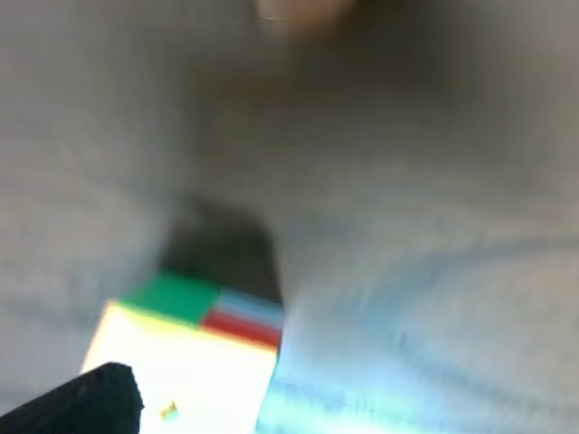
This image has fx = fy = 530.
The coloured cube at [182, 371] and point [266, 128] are 9.1cm apart.
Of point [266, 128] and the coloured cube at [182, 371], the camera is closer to the coloured cube at [182, 371].
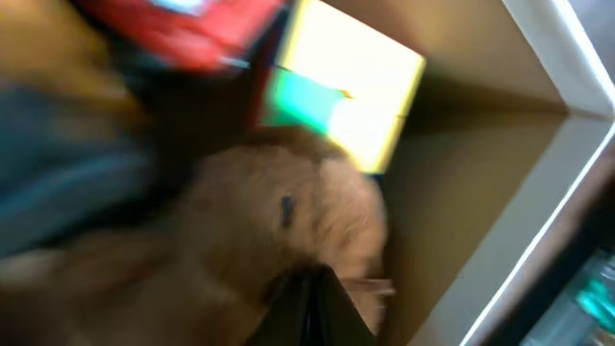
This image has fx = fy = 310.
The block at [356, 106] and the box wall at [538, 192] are 6.7cm apart.
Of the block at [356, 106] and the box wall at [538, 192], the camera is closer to the box wall.
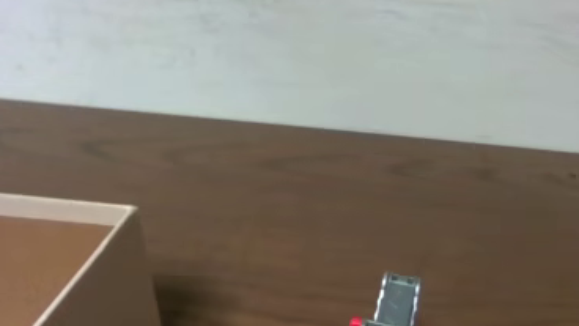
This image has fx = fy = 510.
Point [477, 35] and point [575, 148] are 18.3cm apart.
